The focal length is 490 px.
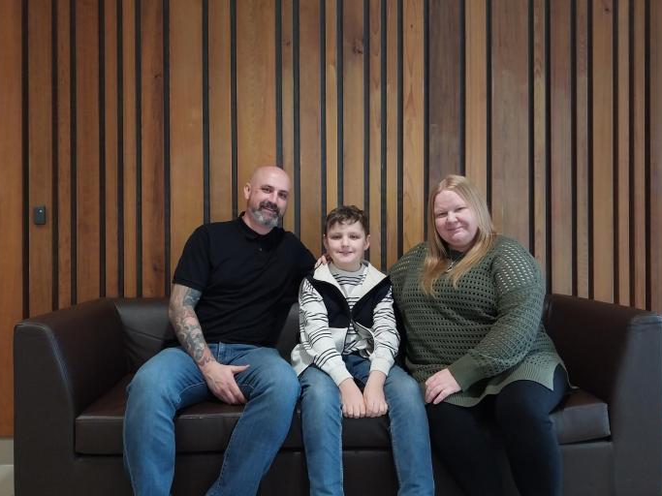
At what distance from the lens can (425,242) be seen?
2285mm

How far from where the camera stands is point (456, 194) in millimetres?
2044

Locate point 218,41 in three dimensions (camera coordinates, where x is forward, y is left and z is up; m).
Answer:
(2.73, 0.63, 1.16)

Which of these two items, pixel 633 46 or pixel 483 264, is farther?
pixel 633 46

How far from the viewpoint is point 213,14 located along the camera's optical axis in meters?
2.73

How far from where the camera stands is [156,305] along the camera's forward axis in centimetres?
251

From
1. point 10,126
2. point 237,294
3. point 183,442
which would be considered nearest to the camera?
point 183,442

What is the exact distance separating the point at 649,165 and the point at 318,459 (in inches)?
99.9

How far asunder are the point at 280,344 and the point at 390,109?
4.77ft

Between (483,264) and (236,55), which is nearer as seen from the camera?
(483,264)

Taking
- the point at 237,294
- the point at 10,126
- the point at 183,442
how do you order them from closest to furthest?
the point at 183,442 < the point at 237,294 < the point at 10,126

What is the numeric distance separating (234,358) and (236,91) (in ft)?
4.94

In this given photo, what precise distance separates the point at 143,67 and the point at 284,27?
82 centimetres

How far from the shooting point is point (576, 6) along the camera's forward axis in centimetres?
285

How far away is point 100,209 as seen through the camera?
2.74m

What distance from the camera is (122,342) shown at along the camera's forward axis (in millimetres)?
2452

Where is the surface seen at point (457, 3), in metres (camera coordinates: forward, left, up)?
(2.80, -0.73, 1.41)

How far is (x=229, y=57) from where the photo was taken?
8.97 feet

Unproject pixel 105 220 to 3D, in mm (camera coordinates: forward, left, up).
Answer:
(2747, 1277, 156)

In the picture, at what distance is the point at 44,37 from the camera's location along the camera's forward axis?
2.69 m

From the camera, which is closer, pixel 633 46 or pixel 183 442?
pixel 183 442

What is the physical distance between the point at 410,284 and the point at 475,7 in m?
1.75

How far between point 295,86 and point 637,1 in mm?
2082
